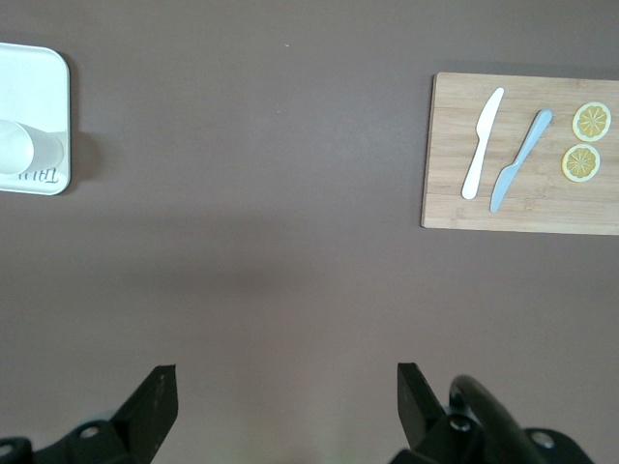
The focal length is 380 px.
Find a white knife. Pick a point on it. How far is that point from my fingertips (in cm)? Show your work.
Where the fingertips would meet: pixel (287, 369), depth ≈ 16.4 cm
White knife: pixel (486, 120), depth ≈ 57.9 cm
Ahead = object depth - fingertip depth = 57.9 - 16.4 = 41.5 cm
Right of the fingertips ≈ 28.4 cm
Down from the fingertips ≈ -23.6 cm
Total distance = sqrt(ahead^2 + right^2 + down^2) = sqrt(41.5^2 + 28.4^2 + (-23.6)^2) = 55.5 cm
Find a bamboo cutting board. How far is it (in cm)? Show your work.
Location: (543, 202)
Edges: (520, 230), (526, 76)
Apparent size = sqrt((526 - 520)^2 + (230 - 76)^2) = 154 px
Real size ≈ 24.0 cm
Distance = focal length * real size / apparent size = 380 * 24.0 / 154 = 59.2 cm
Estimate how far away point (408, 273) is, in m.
0.63
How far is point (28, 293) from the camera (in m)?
0.63
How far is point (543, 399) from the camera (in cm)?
67.1
